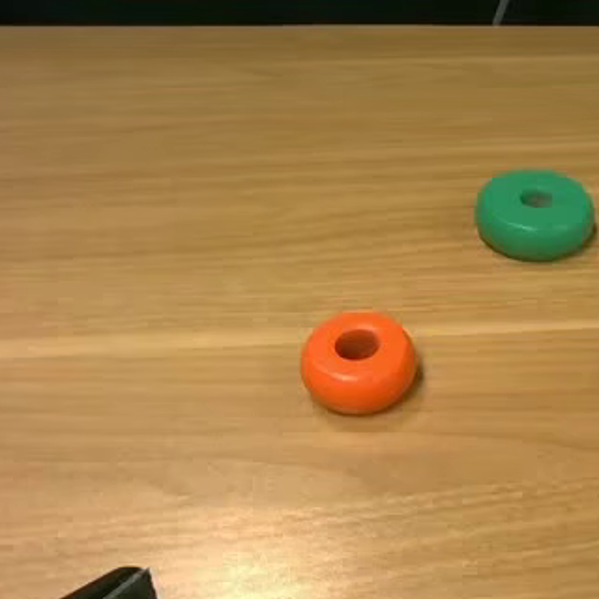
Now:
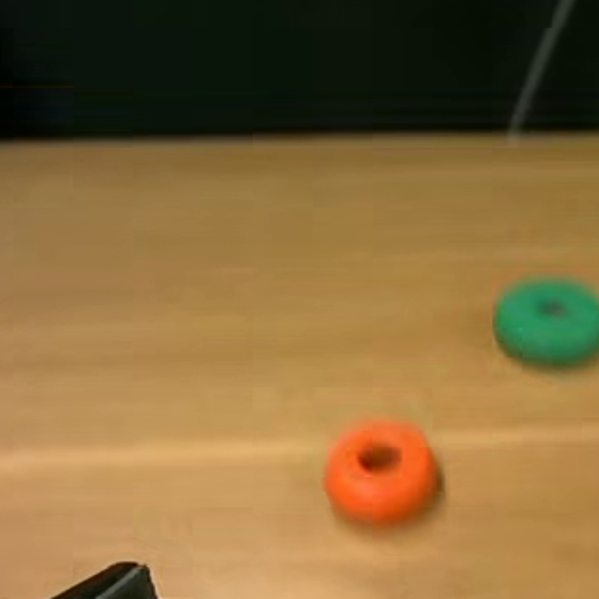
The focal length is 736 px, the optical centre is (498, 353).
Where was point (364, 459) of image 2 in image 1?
[342, 350]
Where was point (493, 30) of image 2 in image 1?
out of view
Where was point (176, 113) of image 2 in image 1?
out of view
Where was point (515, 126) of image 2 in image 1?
[499, 15]
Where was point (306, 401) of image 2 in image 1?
[281, 292]
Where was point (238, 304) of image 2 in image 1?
[209, 194]
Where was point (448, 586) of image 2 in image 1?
[428, 473]
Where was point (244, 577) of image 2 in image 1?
[220, 464]
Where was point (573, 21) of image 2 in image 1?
out of view
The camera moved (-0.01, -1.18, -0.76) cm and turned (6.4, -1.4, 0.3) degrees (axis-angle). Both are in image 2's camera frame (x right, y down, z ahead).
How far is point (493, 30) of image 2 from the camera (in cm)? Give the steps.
In image 1: out of view, so can't triangulate
Depth: about 57.7 cm
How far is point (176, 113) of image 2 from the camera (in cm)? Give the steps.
In image 1: out of view, so can't triangulate
Depth: about 58.5 cm
